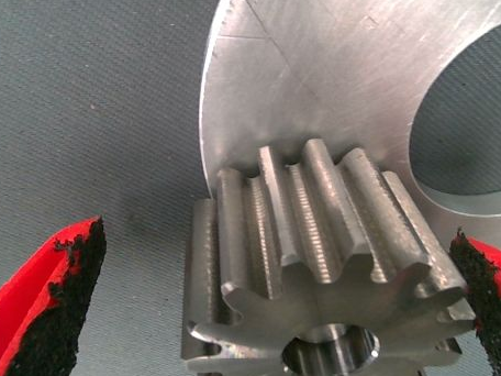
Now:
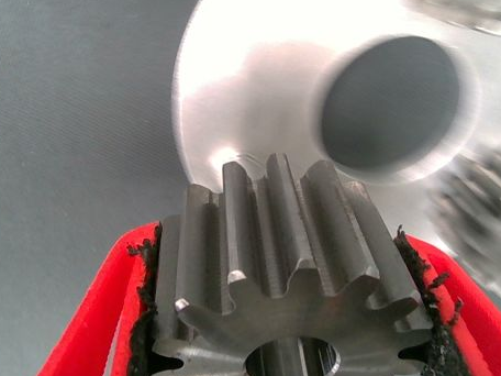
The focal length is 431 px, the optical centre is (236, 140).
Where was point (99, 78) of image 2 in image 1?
[32, 50]
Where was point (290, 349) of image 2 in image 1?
moved
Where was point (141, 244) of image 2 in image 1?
on the gripper
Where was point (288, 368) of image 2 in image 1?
moved
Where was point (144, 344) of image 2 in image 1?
on the gripper
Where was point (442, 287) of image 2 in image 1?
on the gripper
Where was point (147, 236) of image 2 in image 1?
on the gripper
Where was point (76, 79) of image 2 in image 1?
out of view
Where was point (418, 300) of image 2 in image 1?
on the gripper
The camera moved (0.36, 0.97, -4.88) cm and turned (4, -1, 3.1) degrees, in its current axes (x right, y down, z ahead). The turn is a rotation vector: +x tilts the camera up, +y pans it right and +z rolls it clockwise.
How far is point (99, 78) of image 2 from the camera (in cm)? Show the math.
Same point in image 1: (32, 50)
Lens distortion: small
Without the rotation = (32, 50) rotated by (-4, 1, -3.1) degrees = (40, 92)
Parallax in x = 40 - 99 = -59 px
Pixels from centre = 40 - 236 = -196 px
Depth = (focal length * move right - pixels from centre * move ahead) / parallax = (431 * 0.36 - (-196) * (-4.88)) / (-59) = (155.16 - 956.48) / (-59) = -801.32 / (-59) = 13.6 cm
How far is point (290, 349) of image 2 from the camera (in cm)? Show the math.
Same point in image 1: it moved, so can't triangulate
Estimated depth ~ 7.9 cm
